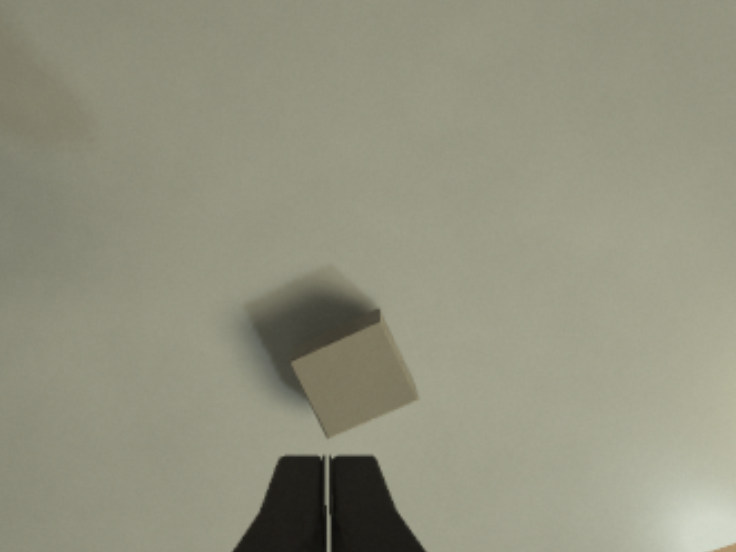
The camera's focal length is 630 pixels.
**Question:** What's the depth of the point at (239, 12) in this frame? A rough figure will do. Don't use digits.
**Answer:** Two hundred fifteen millimetres

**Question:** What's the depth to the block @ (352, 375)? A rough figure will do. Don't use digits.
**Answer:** Two hundred eleven millimetres

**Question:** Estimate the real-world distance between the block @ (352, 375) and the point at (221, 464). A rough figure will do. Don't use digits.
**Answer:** Seventy millimetres

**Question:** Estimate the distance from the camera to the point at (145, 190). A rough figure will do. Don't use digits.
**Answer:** Two hundred twenty-two millimetres

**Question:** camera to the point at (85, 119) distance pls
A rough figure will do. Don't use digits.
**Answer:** Two hundred nineteen millimetres

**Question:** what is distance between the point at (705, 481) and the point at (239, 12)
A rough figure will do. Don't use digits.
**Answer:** Two hundred thirty-five millimetres

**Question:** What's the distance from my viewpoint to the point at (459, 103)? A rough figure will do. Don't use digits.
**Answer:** Two hundred twenty millimetres

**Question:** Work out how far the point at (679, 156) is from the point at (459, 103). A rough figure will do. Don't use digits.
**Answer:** Seventy-five millimetres

